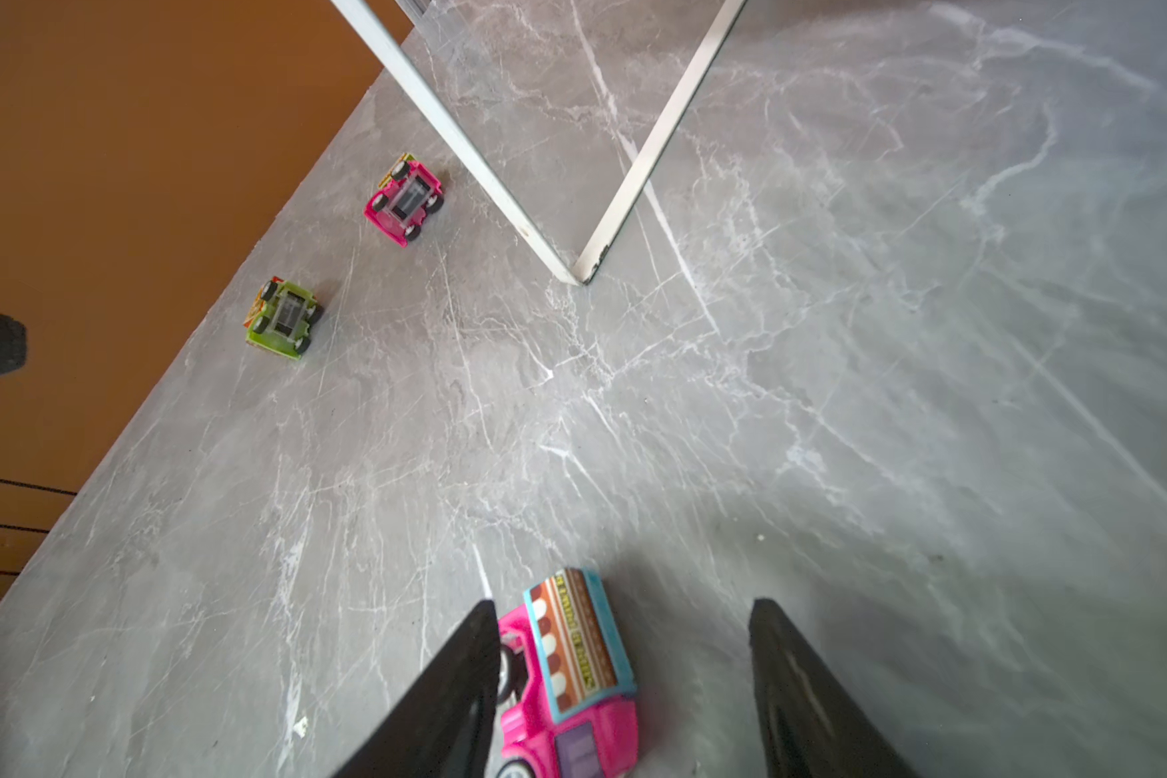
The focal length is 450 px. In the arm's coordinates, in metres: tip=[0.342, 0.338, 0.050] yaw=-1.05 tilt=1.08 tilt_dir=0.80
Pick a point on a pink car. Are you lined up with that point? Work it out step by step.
Pink car: pixel (568, 671)
Where the gripper would land if it went straight down: (680, 627)
Offset right in the image ≈ -0.019 m
Offset up in the image ≈ -0.009 m
Image right, in the arm's axes = (cos(yaw), sin(yaw)) = (cos(-1.05), sin(-1.05)) = (0.498, -0.867)
Image up, in the arm's axes = (-sin(yaw), cos(yaw)) = (0.867, 0.498)
Move = offset right × image right + offset up × image up = -0.019 × (0.498, -0.867) + (-0.009) × (0.867, 0.498) = (-0.017, 0.012) m
Target = tip + move = (0.342, 0.338) + (-0.017, 0.012) = (0.325, 0.350) m
Distance to move = √((-0.017)² + 0.012²) = 0.021 m
Lined up (within 0.02 m)? 0.021 ≥ 0.02, so no
